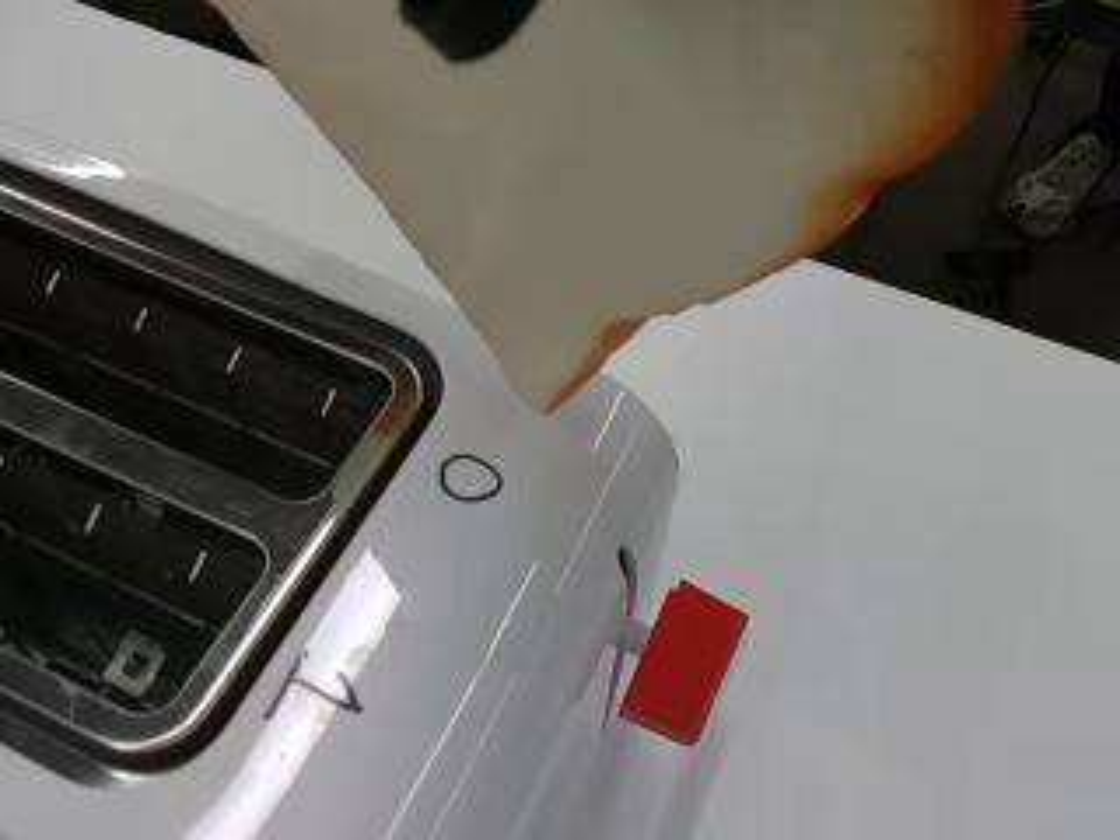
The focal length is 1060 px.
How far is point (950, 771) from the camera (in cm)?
39.6
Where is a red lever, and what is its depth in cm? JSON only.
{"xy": [698, 631], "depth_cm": 24.6}
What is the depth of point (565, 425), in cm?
22.5
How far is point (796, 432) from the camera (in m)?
0.484
